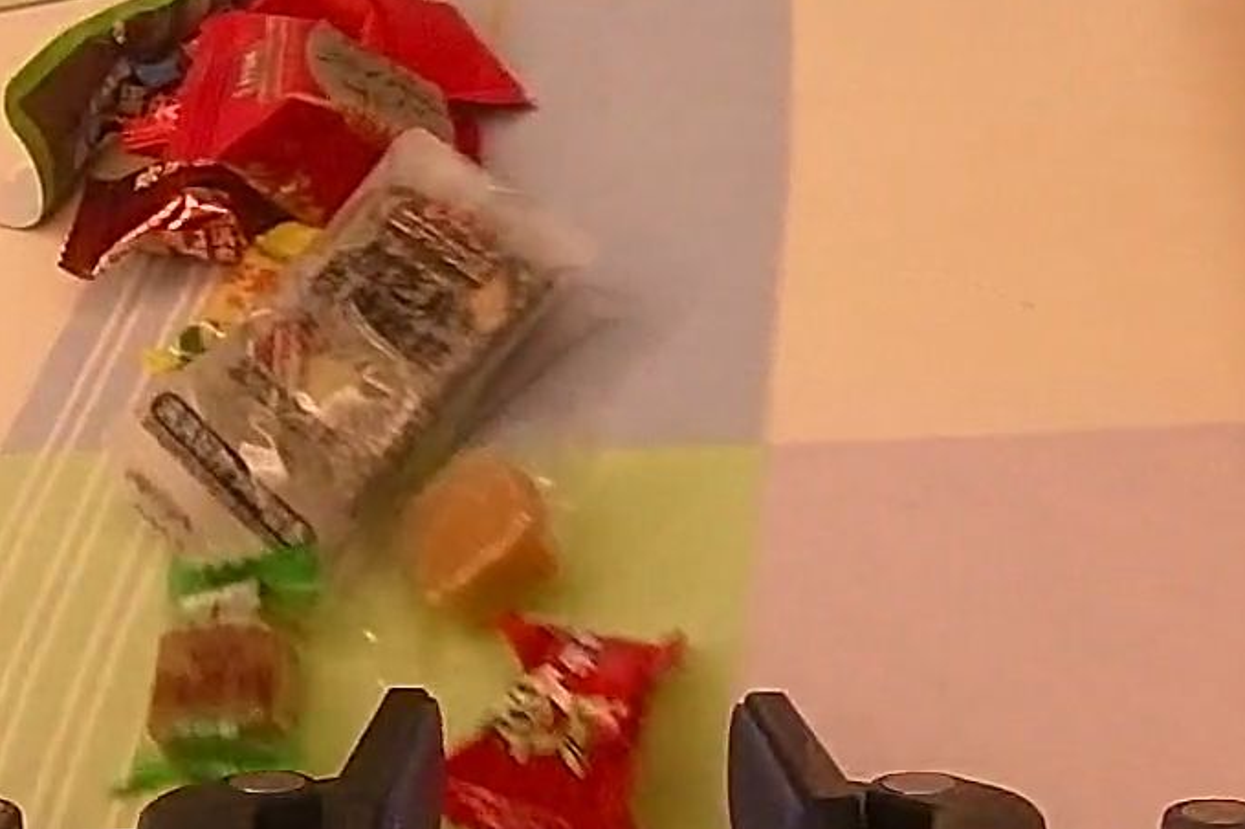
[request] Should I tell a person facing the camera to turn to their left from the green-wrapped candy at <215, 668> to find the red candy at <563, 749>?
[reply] Yes
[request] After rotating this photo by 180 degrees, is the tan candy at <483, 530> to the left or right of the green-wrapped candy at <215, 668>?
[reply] Left
